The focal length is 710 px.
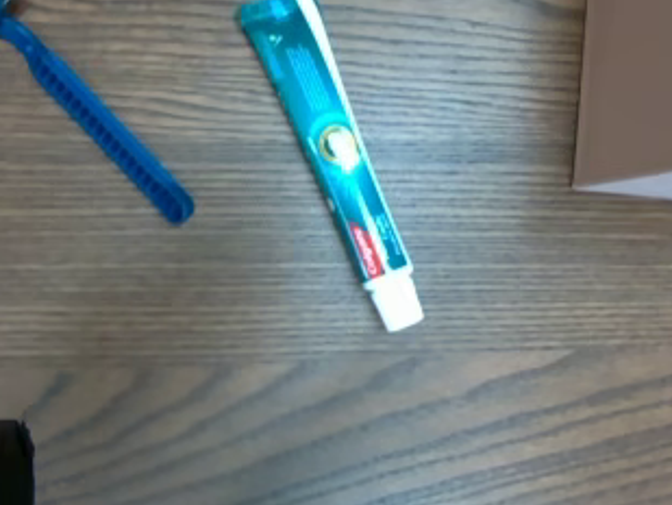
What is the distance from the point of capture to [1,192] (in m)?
0.284

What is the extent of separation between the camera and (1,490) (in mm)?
93

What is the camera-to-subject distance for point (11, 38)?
0.277 metres

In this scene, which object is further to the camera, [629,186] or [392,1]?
[392,1]

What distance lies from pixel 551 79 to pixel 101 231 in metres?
0.200

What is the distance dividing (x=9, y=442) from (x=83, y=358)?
0.202 m

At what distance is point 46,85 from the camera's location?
0.279 meters

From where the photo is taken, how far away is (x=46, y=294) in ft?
0.937

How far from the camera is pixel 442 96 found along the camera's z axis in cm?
29.8

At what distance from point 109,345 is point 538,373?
0.178 m

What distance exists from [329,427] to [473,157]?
0.128 m

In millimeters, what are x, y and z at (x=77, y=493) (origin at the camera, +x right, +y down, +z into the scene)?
(-100, 93, 288)

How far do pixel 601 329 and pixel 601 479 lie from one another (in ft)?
0.213

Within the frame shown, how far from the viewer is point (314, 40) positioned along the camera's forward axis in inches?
11.14

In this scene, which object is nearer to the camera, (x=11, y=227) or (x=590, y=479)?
(x=11, y=227)

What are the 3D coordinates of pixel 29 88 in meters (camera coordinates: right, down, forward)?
(-0.121, -0.065, 0.284)

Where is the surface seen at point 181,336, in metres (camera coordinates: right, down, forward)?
(-0.061, 0.033, 0.290)

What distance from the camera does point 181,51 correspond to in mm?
289

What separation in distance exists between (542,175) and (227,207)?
5.34 inches

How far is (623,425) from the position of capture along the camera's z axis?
0.307 m

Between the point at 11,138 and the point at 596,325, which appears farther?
the point at 596,325
